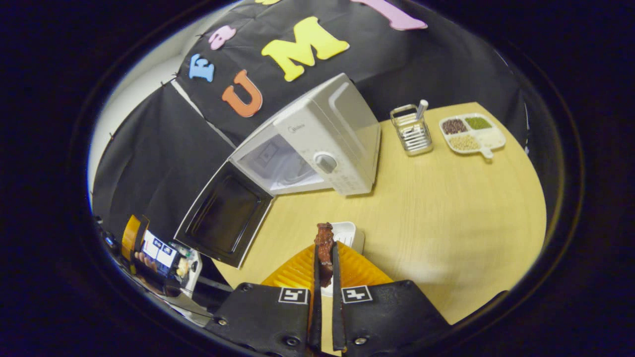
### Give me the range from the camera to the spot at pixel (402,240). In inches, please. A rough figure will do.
9 inches

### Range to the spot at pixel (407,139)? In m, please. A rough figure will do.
0.33 metres

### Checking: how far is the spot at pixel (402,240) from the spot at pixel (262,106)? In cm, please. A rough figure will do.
86 centimetres

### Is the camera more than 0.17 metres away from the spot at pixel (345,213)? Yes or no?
yes

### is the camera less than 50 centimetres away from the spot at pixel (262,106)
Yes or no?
no

